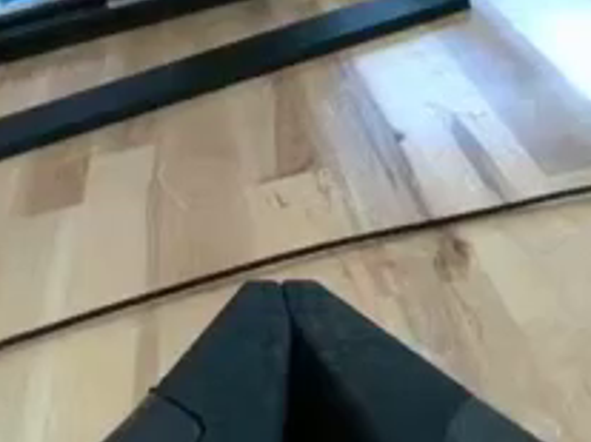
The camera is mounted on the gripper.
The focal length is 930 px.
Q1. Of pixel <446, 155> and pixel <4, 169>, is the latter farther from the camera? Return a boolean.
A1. True

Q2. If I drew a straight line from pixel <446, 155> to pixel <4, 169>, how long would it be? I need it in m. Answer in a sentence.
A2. I get 0.274 meters.

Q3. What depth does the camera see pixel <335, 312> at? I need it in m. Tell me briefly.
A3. Looks like 0.096 meters.

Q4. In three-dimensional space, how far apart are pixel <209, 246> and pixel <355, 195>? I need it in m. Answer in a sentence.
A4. That's roughly 0.073 meters.

